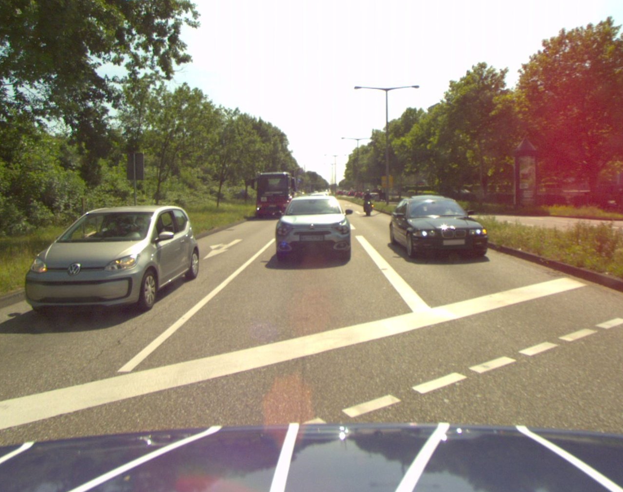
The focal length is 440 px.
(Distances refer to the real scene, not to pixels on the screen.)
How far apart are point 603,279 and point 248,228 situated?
17383mm

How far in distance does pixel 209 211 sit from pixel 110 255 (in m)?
26.2

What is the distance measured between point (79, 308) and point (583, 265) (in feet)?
26.5

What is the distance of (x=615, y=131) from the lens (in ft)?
115

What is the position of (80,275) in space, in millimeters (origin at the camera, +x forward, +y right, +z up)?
(5623, -2984, -362)

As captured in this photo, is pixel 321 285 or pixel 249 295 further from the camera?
pixel 321 285

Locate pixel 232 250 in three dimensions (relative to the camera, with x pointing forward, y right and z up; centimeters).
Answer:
(1404, -256, -11)

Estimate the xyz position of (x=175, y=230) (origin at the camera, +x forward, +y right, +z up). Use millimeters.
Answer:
(7755, -2439, 296)

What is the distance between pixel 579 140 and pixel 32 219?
3715 centimetres

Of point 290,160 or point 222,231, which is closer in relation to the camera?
point 222,231

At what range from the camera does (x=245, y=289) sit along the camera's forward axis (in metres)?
8.18

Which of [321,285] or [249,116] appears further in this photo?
[249,116]

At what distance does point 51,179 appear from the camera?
61.9ft

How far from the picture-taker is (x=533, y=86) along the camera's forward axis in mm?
38366

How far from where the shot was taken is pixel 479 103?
3738 centimetres

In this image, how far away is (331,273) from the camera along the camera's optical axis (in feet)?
31.5

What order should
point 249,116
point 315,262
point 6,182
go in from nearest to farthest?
point 315,262 → point 6,182 → point 249,116

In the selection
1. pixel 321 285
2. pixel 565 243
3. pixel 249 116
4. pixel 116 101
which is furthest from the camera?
pixel 249 116

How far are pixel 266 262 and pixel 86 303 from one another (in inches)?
242

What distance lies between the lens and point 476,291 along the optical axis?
24.4 ft

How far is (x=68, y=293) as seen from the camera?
18.3ft

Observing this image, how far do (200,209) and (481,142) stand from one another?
25.8 meters

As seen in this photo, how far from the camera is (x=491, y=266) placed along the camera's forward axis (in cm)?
969
